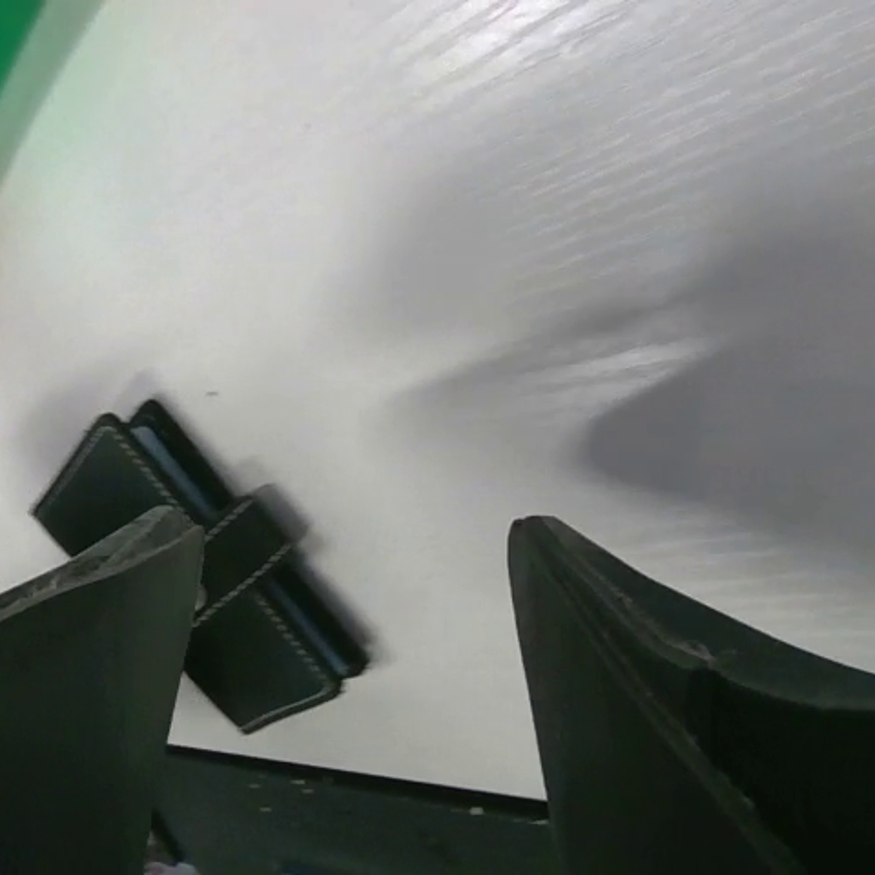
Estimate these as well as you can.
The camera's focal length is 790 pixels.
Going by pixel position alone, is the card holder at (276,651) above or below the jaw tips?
below
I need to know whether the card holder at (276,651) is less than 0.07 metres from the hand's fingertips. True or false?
false
